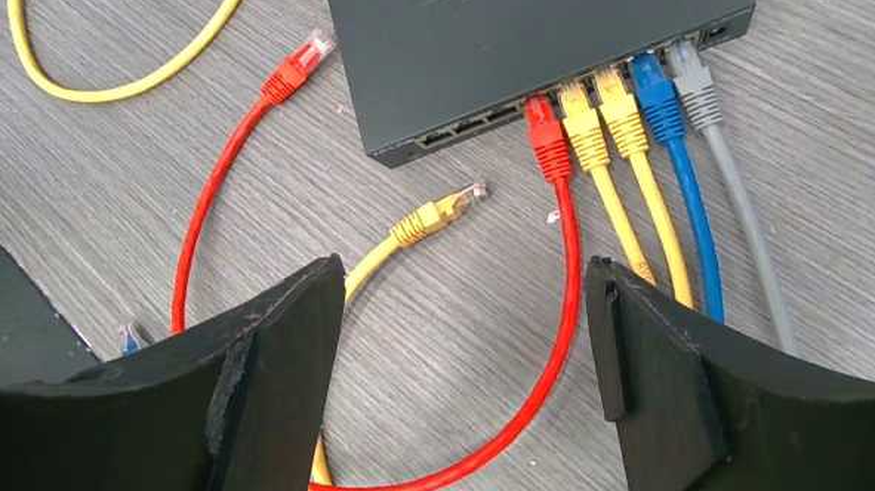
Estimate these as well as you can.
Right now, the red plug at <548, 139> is 3.7 in from the gripper tips.
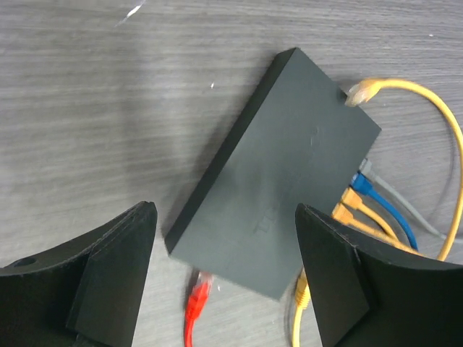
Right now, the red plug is 3.7 in from the gripper tips.
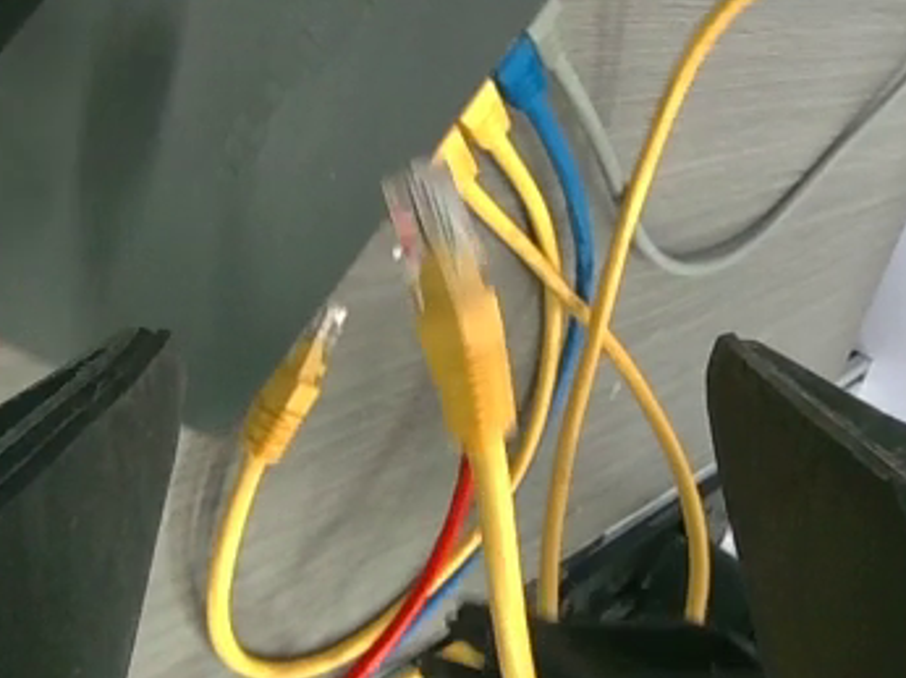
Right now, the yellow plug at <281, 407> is 4.6 in from the gripper tips.
